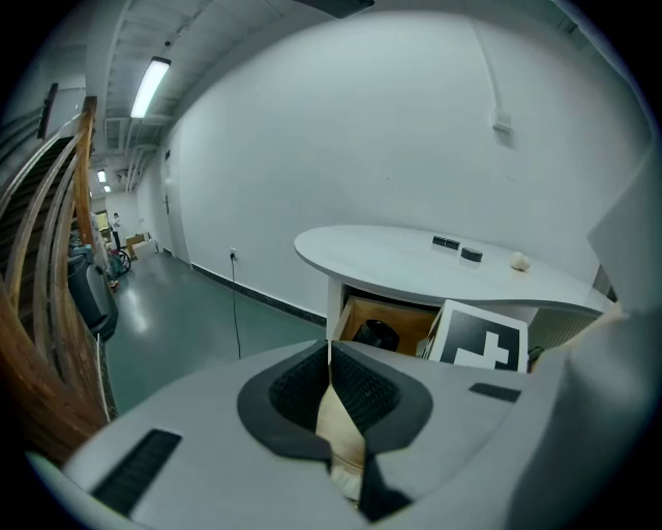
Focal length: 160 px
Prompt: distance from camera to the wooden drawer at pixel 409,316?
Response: 32.0 centimeters or so.

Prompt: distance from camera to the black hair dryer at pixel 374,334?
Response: 23.8 centimeters or so.

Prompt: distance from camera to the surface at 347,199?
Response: 75.0 centimeters or so.

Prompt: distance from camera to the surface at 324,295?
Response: 100.4 centimeters or so.

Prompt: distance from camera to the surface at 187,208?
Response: 150.9 centimeters or so.

